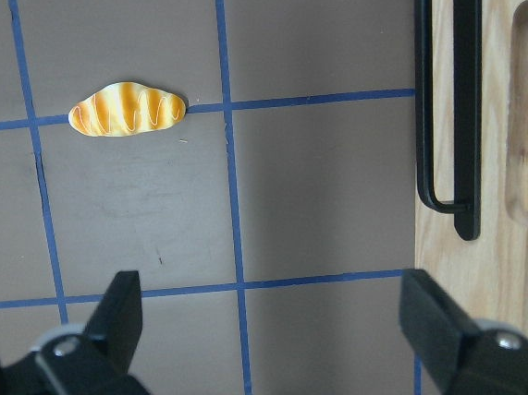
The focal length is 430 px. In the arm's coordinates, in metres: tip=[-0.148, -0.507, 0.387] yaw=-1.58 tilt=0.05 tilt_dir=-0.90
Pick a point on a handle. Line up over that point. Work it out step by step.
Handle: at (469, 71)
Spot straight below the gripper: (243, 149)
Gap right in the picture: about 0.175 m
Gap up in the picture: about 0.083 m
Picture right, in the arm's axes = (cos(yaw), sin(yaw)) = (cos(-1.58), sin(-1.58)) = (-0.009, -1.000)
Picture up, in the arm's axes = (-sin(yaw), cos(yaw)) = (1.000, -0.009)
Move = gap right * picture right + gap up * picture up = 0.175 * (-0.009, -1.000) + 0.083 * (1.000, -0.009) = (0.081, -0.176) m
New position = tip + move = (-0.148, -0.507) + (0.081, -0.176) = (-0.067, -0.683) m
Length of the move = sqrt(0.081^2 + (-0.176)^2) = 0.194 m
Lined up to begin with (within 0.02 m)? 0.194 >= 0.02, so no
